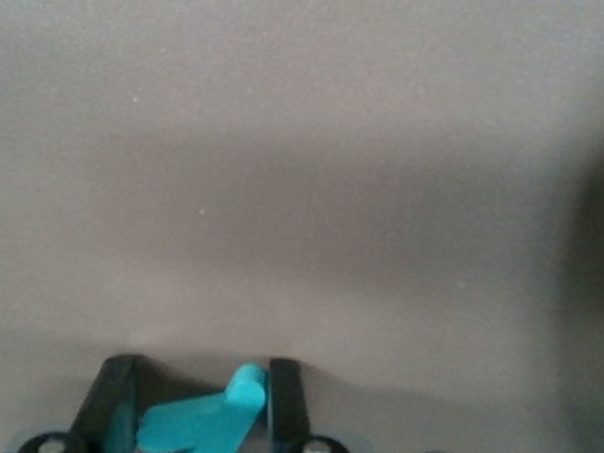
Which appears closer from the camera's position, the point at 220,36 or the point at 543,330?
the point at 220,36

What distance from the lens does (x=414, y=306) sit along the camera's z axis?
0.512ft

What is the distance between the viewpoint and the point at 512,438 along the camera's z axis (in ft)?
0.543

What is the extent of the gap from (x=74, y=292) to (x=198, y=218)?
0.034m

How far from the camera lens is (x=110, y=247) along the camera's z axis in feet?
0.493

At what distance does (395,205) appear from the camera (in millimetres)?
149

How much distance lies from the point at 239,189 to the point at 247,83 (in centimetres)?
2.4

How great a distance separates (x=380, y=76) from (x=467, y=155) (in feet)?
0.085

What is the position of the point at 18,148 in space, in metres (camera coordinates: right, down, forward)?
(-0.064, -0.017, 0.143)

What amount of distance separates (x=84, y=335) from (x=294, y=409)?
2.10 inches

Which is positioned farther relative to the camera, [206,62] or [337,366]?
[337,366]

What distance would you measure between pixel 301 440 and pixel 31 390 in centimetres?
7.3

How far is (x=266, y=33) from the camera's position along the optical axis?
5.44 inches

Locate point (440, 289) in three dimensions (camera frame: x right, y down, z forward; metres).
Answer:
(0.031, 0.014, 0.155)

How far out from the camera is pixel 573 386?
16.2 centimetres

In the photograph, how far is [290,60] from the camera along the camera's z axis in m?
0.140

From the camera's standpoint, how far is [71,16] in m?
0.136

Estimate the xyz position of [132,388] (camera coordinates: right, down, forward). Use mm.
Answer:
(-39, 38, 156)

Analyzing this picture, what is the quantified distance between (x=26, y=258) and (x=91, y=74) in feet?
0.150

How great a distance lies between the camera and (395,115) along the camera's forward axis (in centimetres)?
14.4
